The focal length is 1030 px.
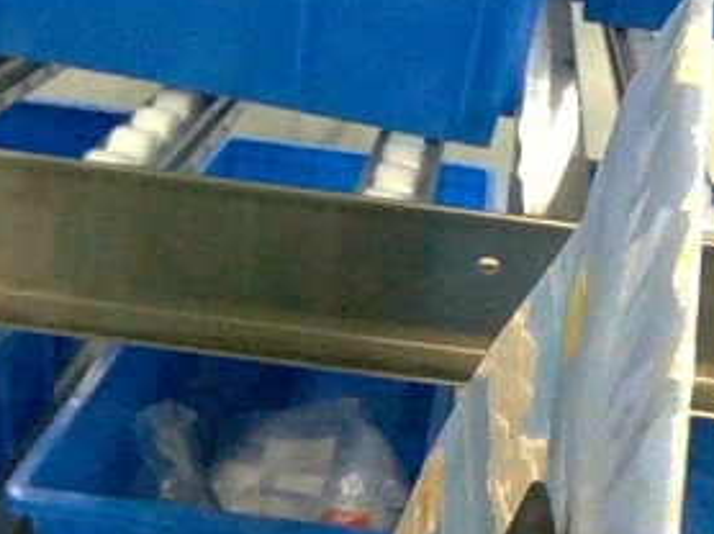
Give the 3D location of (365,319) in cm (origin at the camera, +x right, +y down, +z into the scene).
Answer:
(0.6, 2.6, 50.9)

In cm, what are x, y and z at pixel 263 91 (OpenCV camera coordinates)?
(-5.5, -10.7, 63.4)

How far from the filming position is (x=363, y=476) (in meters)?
1.148

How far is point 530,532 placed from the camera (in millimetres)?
83

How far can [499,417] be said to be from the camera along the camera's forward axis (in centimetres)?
14.1

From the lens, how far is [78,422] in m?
0.988

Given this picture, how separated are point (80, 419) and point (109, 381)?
69mm

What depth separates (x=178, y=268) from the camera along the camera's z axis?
0.523 metres

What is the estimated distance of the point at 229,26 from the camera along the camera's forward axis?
617 mm

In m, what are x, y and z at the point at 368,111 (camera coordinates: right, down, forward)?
(0.009, -0.094, 0.628)

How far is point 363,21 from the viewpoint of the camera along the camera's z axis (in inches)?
23.57

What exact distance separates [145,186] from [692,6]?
42.5cm

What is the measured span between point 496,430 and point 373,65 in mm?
493

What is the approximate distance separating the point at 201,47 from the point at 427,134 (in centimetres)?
14.4

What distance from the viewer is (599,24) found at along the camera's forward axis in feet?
2.885

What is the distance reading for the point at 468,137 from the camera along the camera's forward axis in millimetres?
621
